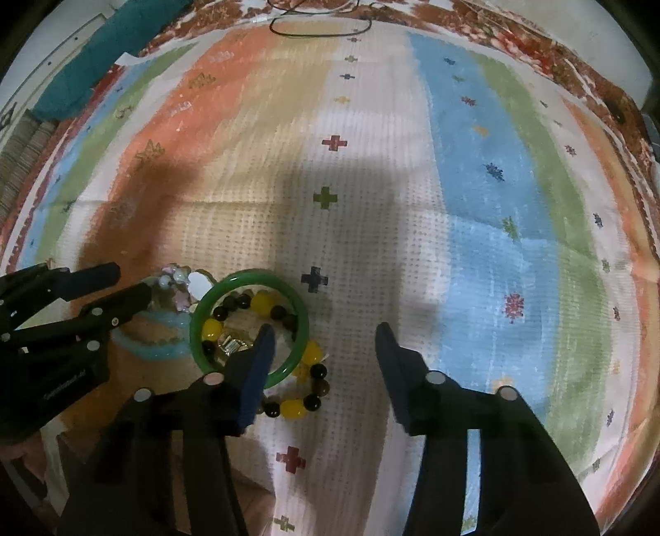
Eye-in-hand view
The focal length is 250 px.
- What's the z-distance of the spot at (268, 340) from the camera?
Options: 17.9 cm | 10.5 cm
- 10.5 cm
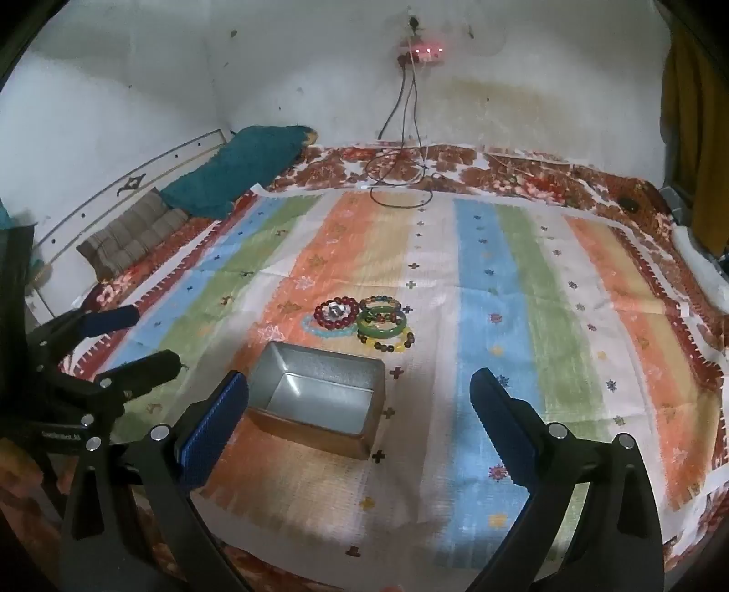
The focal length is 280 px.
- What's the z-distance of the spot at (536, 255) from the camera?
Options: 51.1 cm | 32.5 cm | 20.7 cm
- 51.1 cm
